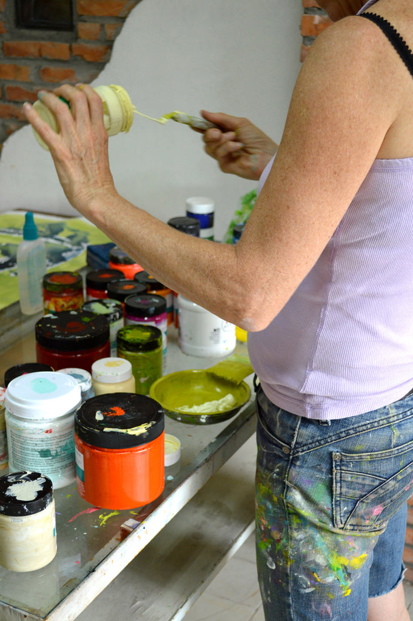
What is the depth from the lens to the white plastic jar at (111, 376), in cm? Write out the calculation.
Opposite edges: (91, 377), (134, 378)
True span across the line of sight ≈ 6.4 cm
Span in pixels = √((134 - 91)² + (378 - 377)²) = 43 px
Focal length ≈ 610 px
Distance from the camera = focal length × true span / span in pixels = 610 × 6.4 / 43 = 90.8 cm
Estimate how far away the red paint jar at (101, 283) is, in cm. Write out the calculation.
Opposite edges: (85, 278), (124, 278)
True span across the line of sight ≈ 8.1 cm
Span in pixels = 124 - 85 = 39 px
Distance from the camera = focal length × true span / span in pixels = 610 × 8.1 / 39 = 126.7 cm
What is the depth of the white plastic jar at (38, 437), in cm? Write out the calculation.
Opposite edges: (55, 371), (55, 488)
True span across the line of sight ≈ 14.7 cm
Span in pixels = 488 - 371 = 117 px
Distance from the camera = focal length × true span / span in pixels = 610 × 14.7 / 117 = 76.6 cm
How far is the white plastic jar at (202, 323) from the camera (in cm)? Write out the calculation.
Opposite edges: (191, 301), (191, 355)
True span across the line of sight ≈ 10.8 cm
Span in pixels = 355 - 301 = 54 px
Distance from the camera = focal length × true span / span in pixels = 610 × 10.8 / 54 = 122.0 cm
